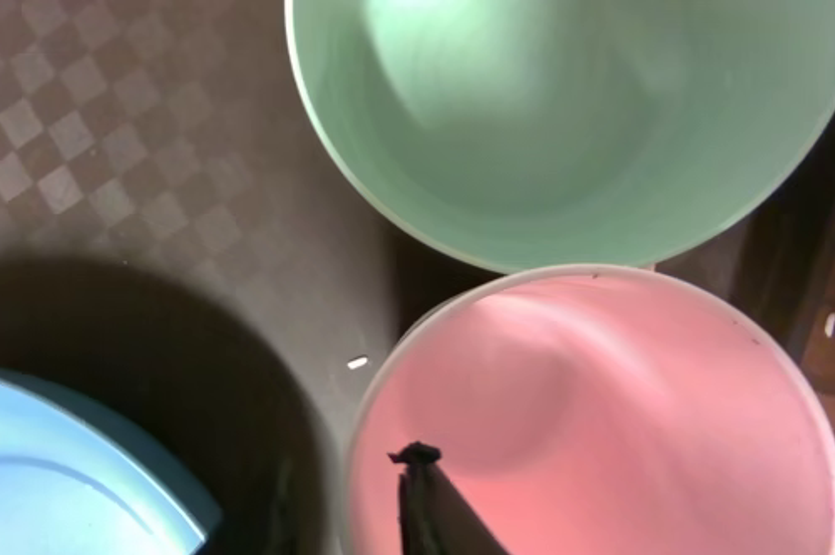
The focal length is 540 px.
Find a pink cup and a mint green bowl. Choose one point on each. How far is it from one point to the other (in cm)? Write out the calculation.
Pink cup: at (589, 435), depth ≈ 14.7 cm
Mint green bowl: at (556, 131), depth ≈ 16.2 cm
Offset across the image ≈ 8.8 cm
Depth offset = 16.2 - 14.7 = 1.5 cm
Distance = √(offset across the image² + depth offset²) = √(8.8² + 1.5²) = 8.9 cm
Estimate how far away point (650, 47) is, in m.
0.159
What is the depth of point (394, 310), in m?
0.170
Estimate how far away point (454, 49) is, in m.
0.162
